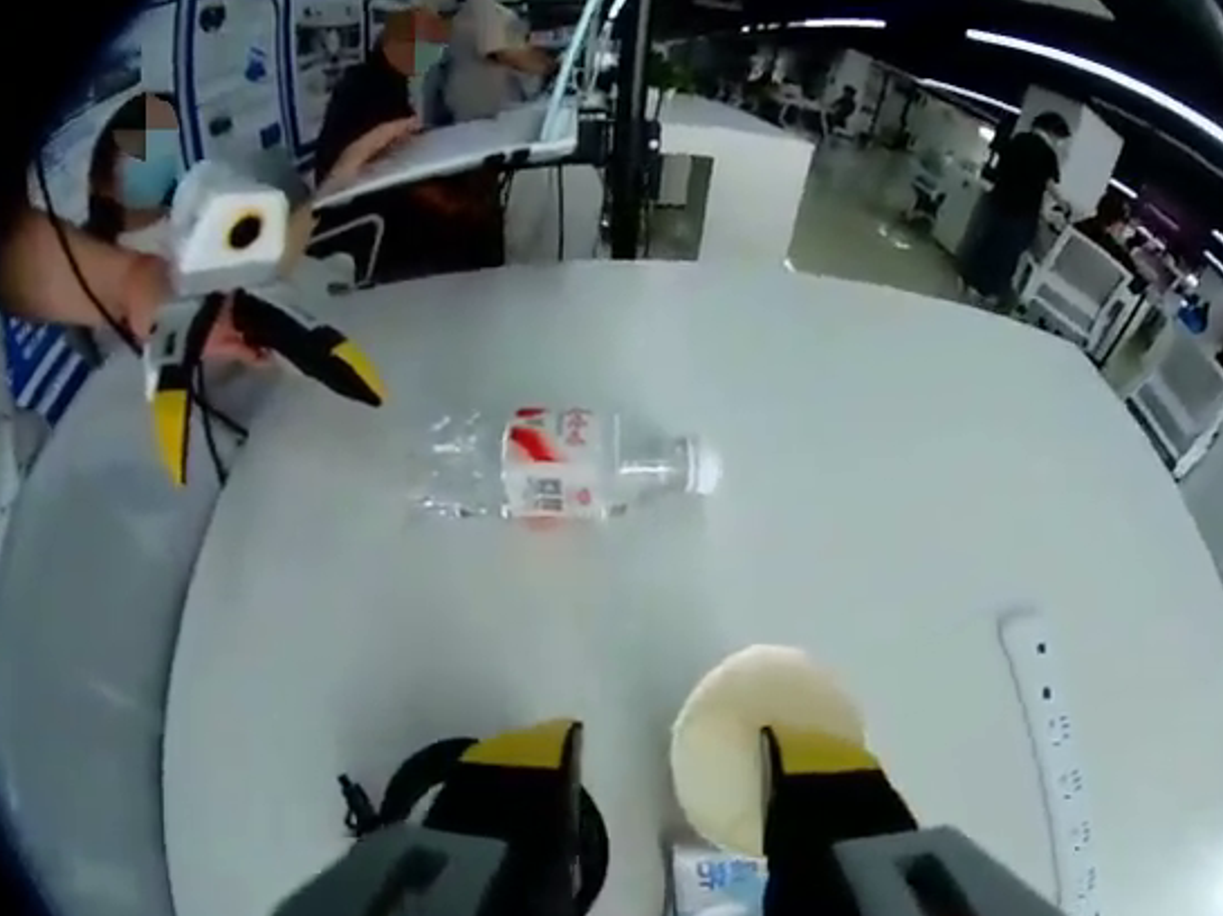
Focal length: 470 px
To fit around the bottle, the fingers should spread 5.8 cm.
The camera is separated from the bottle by 23.1 cm.
